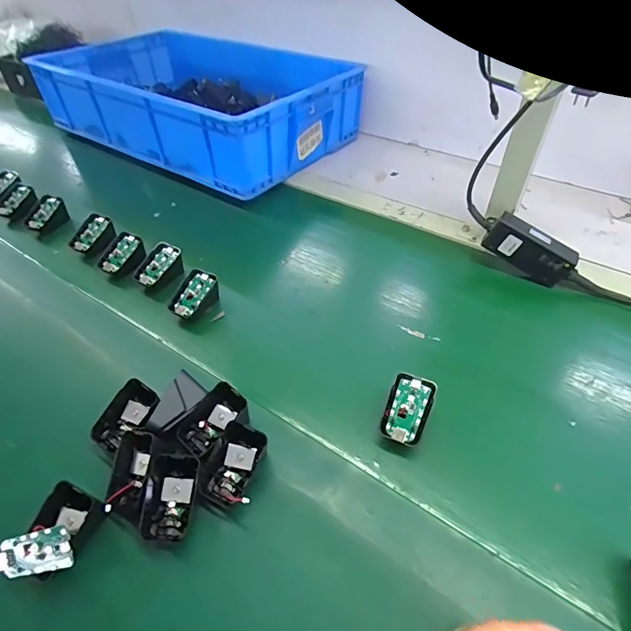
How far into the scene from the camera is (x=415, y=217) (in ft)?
2.253

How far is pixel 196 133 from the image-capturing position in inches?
27.34

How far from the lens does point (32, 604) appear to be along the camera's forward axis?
12.51 inches

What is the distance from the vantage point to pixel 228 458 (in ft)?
1.250

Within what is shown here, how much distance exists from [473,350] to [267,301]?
0.318 metres

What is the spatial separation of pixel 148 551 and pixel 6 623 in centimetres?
11.0

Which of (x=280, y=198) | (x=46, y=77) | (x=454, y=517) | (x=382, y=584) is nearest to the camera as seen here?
(x=382, y=584)

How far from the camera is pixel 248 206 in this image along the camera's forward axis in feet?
2.579

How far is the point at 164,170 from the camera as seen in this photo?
2.680 ft

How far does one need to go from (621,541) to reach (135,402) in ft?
1.593

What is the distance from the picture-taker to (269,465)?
1.241 feet

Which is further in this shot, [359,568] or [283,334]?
[283,334]

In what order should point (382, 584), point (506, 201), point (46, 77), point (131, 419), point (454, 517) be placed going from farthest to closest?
point (46, 77), point (506, 201), point (131, 419), point (454, 517), point (382, 584)

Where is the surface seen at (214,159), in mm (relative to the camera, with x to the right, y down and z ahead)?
(-179, -276, 723)

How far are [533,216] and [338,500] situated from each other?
0.578 meters

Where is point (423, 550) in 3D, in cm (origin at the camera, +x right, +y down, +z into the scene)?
(9.0, 19.7, 34.1)

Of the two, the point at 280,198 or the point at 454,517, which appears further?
the point at 280,198

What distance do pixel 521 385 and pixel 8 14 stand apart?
2031mm

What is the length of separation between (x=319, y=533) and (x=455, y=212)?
0.549 metres

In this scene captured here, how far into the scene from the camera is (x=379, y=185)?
2.572 feet

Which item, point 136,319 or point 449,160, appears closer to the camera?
point 136,319

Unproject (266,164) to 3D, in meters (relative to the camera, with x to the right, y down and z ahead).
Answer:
(-0.087, -0.268, 0.721)

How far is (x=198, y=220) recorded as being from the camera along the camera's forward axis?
0.774 m
